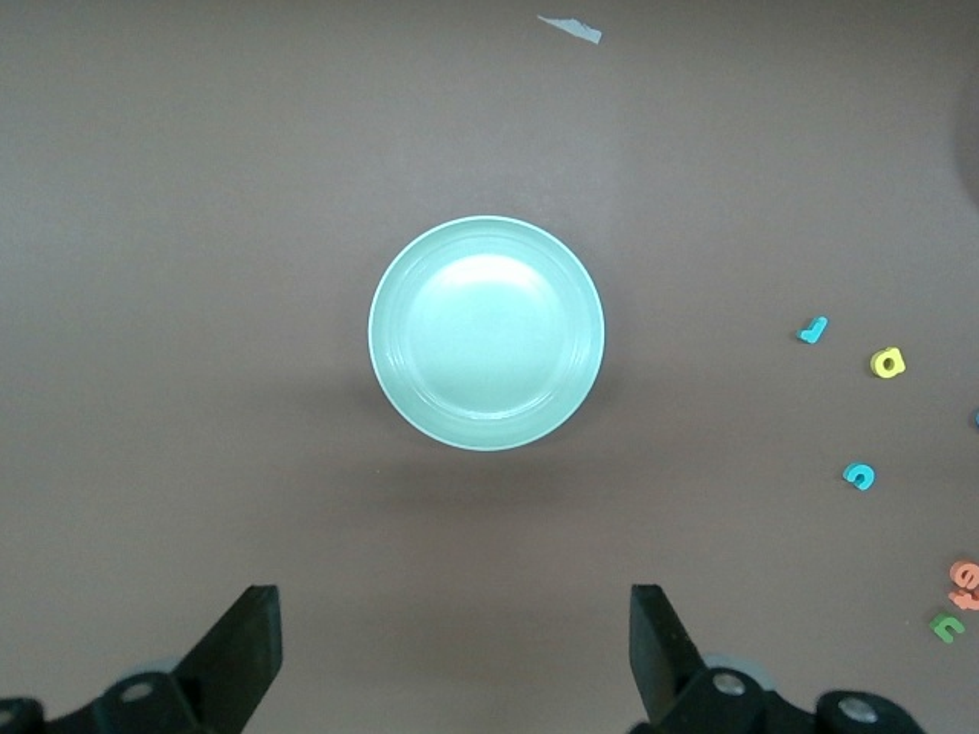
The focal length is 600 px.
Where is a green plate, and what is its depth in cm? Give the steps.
Location: (487, 328)
Edges: (403, 250), (568, 415)
Span in pixels = √((568 − 403)² + (415 − 250)²) = 233 px
Physical span ≈ 19.6 cm
Depth = focal length × physical span ÷ span in pixels = 600 × 19.6 ÷ 233 = 50.5 cm
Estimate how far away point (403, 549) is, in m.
0.551
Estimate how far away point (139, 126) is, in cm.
49.1
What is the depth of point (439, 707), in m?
0.576
